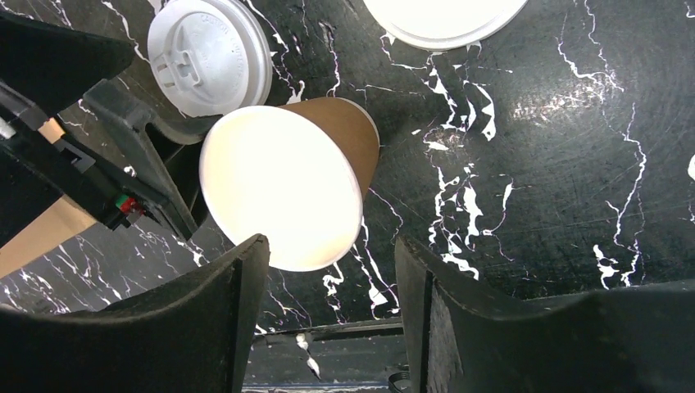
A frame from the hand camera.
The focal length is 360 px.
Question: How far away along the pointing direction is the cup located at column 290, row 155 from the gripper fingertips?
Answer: approx. 4.0cm

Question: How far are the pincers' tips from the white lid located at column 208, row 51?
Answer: approx. 16.9cm

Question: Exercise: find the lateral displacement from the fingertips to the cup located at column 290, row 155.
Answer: left by 1.8cm

